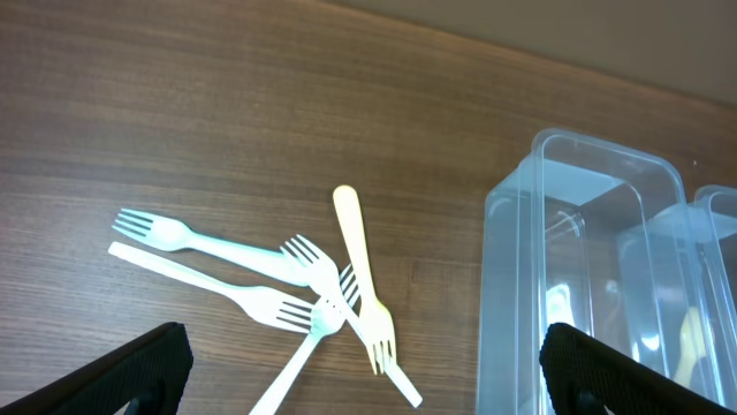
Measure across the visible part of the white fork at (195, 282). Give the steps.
Physical size: about 16.3 cm
Opposite edges: (109, 253), (309, 320)
Size in pixels = sqrt((309 - 109)^2 + (320 - 253)^2) = 211 px
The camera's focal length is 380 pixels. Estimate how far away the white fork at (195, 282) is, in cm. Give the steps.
Depth = focal length * physical size / size in pixels = 380 * 16.3 / 211 = 29.4 cm
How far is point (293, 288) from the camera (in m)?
0.304
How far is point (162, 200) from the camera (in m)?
0.309
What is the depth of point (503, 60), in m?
0.447
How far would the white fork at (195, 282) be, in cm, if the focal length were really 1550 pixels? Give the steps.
Depth = focal length * physical size / size in pixels = 1550 * 16.3 / 211 = 119.7 cm
